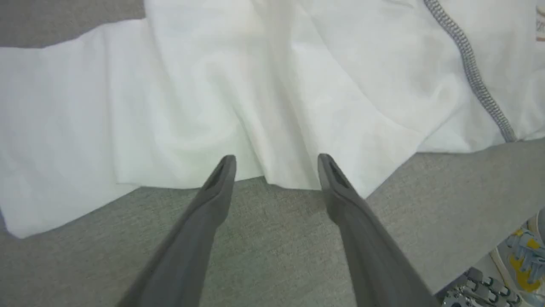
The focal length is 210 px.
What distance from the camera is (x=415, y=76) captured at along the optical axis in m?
0.158

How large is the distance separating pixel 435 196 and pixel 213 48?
0.640 feet

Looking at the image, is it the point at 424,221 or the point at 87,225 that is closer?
the point at 87,225

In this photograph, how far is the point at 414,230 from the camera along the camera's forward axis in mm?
152

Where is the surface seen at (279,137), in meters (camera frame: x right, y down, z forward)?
(0.005, -0.005, 0.135)

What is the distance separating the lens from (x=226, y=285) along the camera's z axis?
124 mm

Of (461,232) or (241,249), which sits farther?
(461,232)

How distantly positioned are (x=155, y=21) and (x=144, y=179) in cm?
9.1

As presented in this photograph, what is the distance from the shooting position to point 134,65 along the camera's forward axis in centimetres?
11.9

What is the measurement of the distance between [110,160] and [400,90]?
20.3 centimetres

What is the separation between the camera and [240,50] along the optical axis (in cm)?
13.3

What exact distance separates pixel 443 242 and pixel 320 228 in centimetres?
10.4

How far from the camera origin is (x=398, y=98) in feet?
0.518

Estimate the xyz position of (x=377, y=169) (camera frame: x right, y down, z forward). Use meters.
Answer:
(0.075, 0.017, 0.147)

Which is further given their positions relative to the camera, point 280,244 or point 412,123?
point 412,123

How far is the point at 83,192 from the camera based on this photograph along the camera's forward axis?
0.113 m

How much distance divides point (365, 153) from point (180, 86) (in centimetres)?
12.8

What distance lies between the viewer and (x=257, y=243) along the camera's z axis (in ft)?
0.425

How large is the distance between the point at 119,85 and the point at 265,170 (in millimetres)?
99

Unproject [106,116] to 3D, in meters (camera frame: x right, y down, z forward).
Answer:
(-0.097, -0.017, 0.119)

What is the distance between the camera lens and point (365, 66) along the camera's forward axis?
6.09 inches
